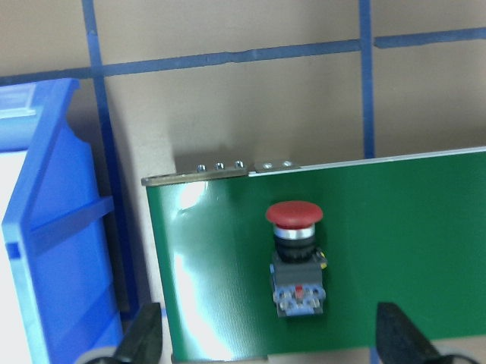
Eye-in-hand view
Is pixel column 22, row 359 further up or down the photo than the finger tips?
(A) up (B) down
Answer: B
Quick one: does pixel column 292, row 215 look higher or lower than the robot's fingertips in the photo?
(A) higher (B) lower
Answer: A
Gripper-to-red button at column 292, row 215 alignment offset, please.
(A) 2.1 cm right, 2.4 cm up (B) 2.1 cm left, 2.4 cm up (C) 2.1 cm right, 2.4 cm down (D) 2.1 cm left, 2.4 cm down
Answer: A
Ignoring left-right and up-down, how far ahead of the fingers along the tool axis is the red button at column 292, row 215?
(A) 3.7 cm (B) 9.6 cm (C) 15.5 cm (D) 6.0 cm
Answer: B
